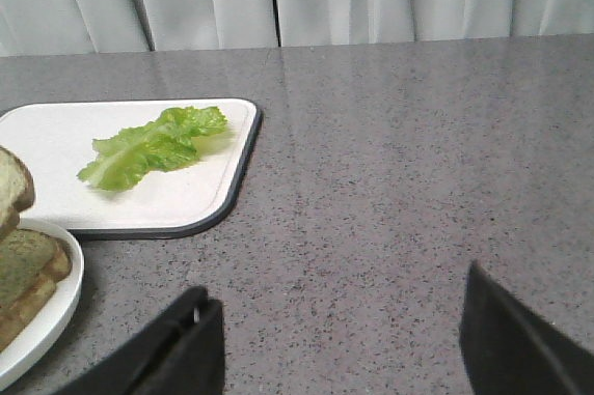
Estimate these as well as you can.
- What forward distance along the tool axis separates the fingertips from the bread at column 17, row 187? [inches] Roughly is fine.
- 9 in or so.
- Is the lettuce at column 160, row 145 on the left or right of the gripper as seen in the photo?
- Left, I think.
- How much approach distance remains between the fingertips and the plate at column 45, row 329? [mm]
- That'd be 184 mm.
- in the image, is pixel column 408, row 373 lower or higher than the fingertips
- Pixel column 408, row 373 is lower in the image.
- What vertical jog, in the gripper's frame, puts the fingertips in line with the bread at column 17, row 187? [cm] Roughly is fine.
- The up/down offset of the bread at column 17, row 187 from the tool axis, in the tool frame, is 5 cm down.
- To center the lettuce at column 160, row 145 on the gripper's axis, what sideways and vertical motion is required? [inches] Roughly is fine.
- Move the gripper 7 in to the left and 3 in down.
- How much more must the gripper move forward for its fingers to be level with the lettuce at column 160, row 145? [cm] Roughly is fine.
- Still 38 cm.
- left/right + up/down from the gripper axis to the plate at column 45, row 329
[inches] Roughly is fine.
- To center the plate at column 45, row 329 on the tool axis, the gripper moves 8 in to the left and 6 in down.
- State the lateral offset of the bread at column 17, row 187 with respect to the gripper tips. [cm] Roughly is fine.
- 21 cm to the left or so.
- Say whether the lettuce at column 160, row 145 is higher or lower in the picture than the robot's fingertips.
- The lettuce at column 160, row 145 is higher in the picture.
